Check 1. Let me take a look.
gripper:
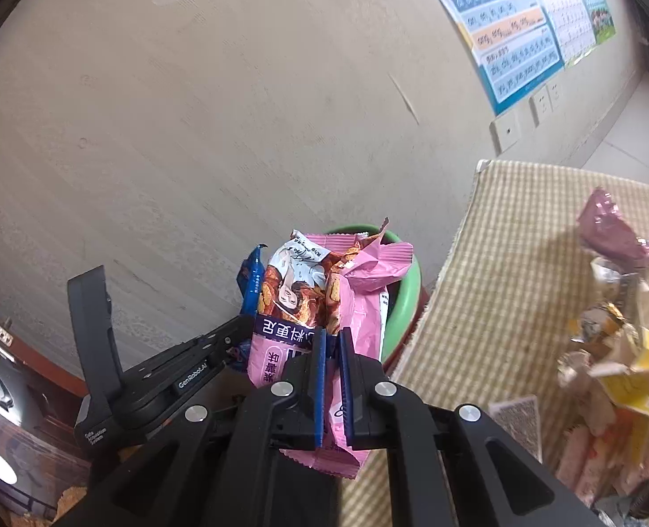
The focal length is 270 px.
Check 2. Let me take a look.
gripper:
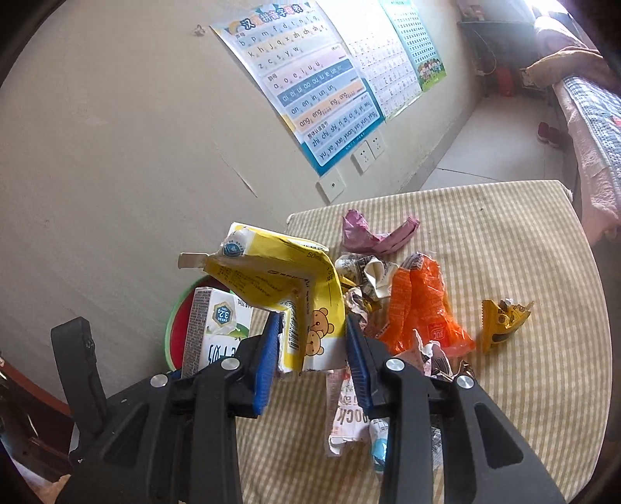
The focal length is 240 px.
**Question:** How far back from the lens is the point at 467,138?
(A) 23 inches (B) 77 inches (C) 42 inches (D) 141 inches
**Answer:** (C) 42 inches

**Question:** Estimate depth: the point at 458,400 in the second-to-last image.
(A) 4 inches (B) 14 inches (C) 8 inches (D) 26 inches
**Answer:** (C) 8 inches

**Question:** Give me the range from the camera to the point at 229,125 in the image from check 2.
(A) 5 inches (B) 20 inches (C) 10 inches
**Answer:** (B) 20 inches

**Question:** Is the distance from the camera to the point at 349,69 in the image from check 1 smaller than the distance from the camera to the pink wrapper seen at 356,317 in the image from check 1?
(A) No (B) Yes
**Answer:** (A) No

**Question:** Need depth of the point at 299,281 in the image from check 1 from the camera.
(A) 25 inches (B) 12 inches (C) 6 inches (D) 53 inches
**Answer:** (C) 6 inches

